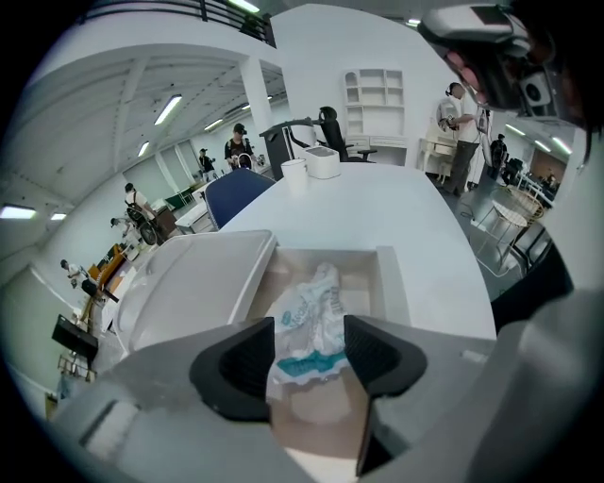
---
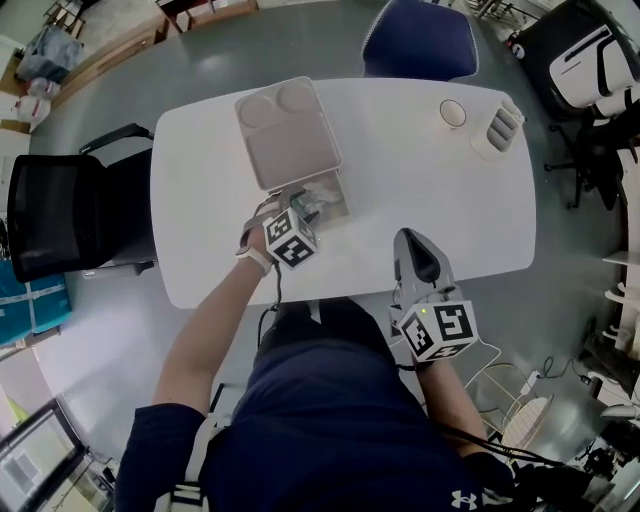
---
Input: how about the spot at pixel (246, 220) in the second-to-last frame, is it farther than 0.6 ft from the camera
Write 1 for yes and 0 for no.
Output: 1
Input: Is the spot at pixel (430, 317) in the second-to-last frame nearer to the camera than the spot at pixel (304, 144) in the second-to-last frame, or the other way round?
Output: The spot at pixel (430, 317) in the second-to-last frame, it seems.
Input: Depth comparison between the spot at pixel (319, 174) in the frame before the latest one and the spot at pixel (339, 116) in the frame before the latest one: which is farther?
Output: The spot at pixel (339, 116) in the frame before the latest one is deeper.
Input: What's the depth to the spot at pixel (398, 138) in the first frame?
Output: 5.2 ft or so.
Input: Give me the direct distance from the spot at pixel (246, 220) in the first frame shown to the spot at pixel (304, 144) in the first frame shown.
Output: 5.6 ft or so.
